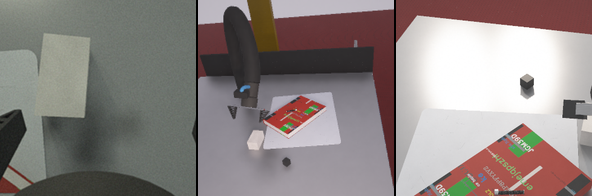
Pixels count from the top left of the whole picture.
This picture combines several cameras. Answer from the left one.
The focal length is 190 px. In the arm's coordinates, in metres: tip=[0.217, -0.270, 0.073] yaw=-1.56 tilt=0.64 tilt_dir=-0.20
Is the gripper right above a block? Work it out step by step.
Block: at (63, 76)
Going straight down, the gripper lands at: (100, 115)
Offset right in the picture ≈ -0.037 m
Offset up in the picture ≈ 0.034 m
Picture right, in the arm's axes = (cos(yaw), sin(yaw)) = (cos(-1.56), sin(-1.56)) = (0.011, -1.000)
Picture up, in the arm's axes = (-sin(yaw), cos(yaw)) = (1.000, 0.011)
Move = offset right * picture right + offset up * picture up = -0.037 * (0.011, -1.000) + 0.034 * (1.000, 0.011) = (0.034, 0.037) m
Goal = tip + move = (0.217, -0.270) + (0.034, 0.037) = (0.251, -0.233) m
Distance to move = sqrt(0.034^2 + 0.037^2) = 0.050 m
Lined up (within 0.02 m)? 0.050 >= 0.02, so no
